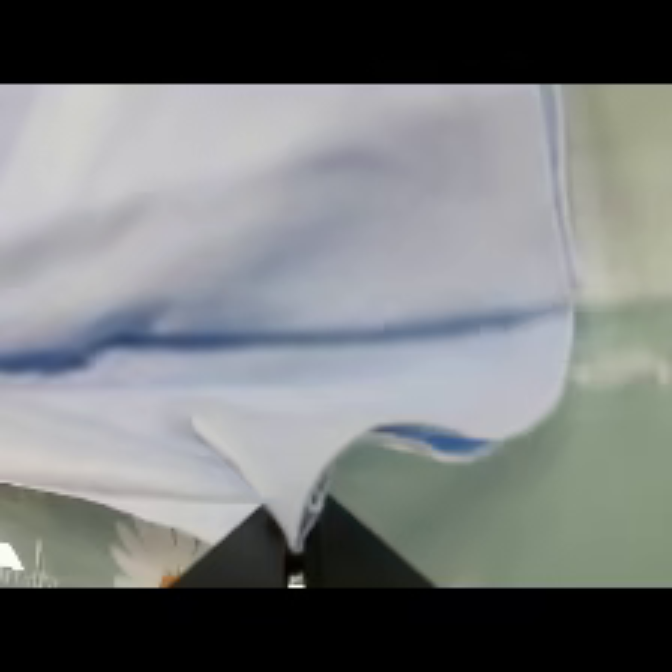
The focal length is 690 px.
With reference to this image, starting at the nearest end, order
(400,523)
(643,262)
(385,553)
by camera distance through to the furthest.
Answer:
(385,553), (643,262), (400,523)

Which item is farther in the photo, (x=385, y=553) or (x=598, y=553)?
(x=598, y=553)

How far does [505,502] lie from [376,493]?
0.177ft

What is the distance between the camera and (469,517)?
26.4cm

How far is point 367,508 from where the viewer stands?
29.0 centimetres

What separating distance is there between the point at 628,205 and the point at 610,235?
0.40 inches

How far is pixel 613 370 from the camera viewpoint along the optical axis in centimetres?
21.9

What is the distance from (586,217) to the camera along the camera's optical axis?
21.3cm

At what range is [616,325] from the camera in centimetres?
21.6

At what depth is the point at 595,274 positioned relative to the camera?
21.7 cm

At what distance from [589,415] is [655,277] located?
0.049m

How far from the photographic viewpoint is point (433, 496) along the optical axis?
10.67 inches

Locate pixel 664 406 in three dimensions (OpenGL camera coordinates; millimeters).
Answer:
(114, -10, -212)

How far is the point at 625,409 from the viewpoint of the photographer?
0.220 metres

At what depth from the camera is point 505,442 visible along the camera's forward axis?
0.248m

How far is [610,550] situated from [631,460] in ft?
0.111

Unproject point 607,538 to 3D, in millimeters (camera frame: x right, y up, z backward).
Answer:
(107, -56, -233)

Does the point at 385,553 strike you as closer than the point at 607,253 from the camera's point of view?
Yes

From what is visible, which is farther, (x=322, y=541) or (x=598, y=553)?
(x=598, y=553)

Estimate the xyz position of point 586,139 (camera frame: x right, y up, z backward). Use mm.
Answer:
(88, 70, -206)

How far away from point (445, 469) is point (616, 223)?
10.7 cm

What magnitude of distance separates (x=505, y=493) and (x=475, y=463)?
0.049 feet

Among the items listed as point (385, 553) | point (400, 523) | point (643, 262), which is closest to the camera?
point (385, 553)
